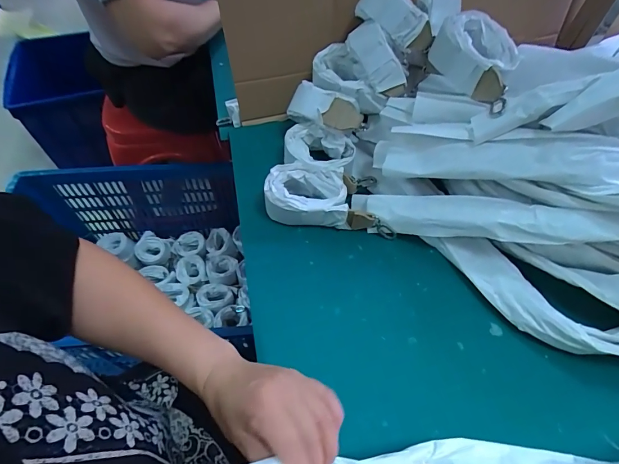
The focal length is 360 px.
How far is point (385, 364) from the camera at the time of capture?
0.396m

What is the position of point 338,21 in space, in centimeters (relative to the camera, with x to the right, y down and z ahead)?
(4.3, -31.5, 53.8)

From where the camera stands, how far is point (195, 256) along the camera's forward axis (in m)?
1.178

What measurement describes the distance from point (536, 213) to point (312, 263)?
26.5 cm

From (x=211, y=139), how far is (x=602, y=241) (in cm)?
95.4

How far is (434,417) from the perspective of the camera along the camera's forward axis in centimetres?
36.1

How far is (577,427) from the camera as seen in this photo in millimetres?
366

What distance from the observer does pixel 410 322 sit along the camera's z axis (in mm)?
422

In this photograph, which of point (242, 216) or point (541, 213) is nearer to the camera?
point (541, 213)

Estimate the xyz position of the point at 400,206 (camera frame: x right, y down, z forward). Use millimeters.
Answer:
(117, -33, 464)

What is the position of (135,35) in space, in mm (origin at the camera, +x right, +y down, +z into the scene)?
(-317, -359, 654)

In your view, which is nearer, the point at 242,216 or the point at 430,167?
the point at 430,167

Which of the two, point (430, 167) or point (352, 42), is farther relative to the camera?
point (352, 42)

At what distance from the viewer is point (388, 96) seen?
1.626 ft

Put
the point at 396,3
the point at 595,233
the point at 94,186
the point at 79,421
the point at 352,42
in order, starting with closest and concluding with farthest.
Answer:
the point at 79,421 < the point at 595,233 < the point at 396,3 < the point at 352,42 < the point at 94,186

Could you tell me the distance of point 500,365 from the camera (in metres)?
0.395

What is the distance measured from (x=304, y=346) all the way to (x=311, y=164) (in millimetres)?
236

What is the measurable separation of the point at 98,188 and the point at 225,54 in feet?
1.964

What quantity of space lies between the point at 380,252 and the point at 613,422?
0.963 feet

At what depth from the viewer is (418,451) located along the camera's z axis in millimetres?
304

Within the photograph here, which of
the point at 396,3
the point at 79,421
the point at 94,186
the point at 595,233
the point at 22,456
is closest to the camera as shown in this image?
the point at 22,456

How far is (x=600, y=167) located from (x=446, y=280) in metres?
0.199

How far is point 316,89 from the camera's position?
0.512 meters
